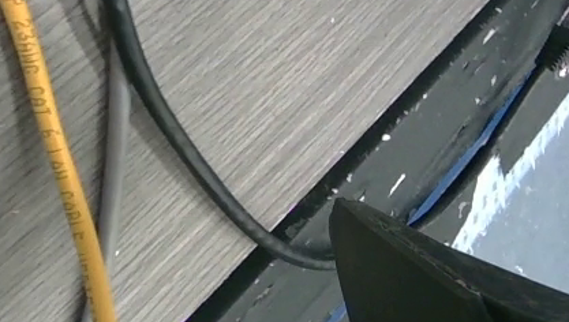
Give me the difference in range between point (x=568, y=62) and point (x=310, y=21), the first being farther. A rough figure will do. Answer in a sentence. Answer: Seen from the camera, point (x=568, y=62) lies further off than point (x=310, y=21) by about 18 cm.
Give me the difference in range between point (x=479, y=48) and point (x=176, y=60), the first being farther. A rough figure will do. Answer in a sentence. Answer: Seen from the camera, point (x=479, y=48) lies further off than point (x=176, y=60) by about 14 cm.
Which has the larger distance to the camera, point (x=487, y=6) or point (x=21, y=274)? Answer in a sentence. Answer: For point (x=487, y=6) versus point (x=21, y=274), the deeper object is point (x=487, y=6).
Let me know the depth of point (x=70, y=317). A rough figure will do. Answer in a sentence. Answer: From the look of it, point (x=70, y=317) is 17 cm from the camera.
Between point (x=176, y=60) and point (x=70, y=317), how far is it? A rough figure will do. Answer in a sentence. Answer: Point (x=70, y=317) and point (x=176, y=60) sit about 9 cm from each other.
